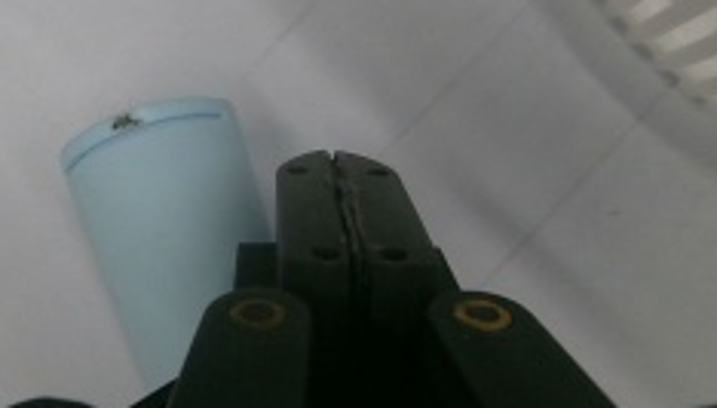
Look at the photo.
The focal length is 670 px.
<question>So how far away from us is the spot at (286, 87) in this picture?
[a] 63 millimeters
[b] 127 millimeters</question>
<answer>[b]</answer>
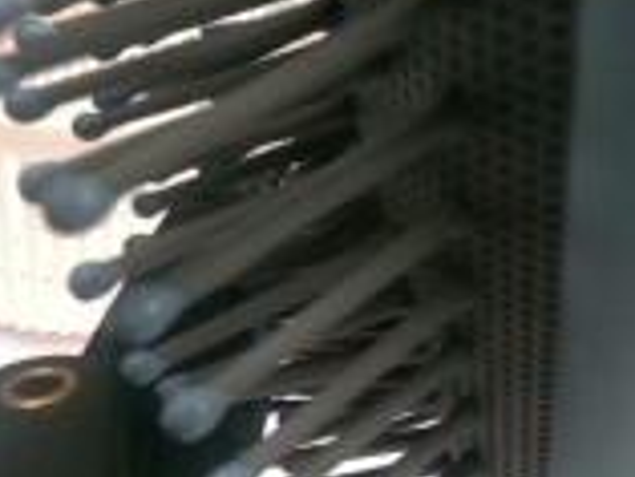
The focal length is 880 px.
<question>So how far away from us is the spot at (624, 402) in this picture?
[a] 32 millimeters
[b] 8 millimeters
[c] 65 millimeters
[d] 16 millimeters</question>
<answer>[c]</answer>
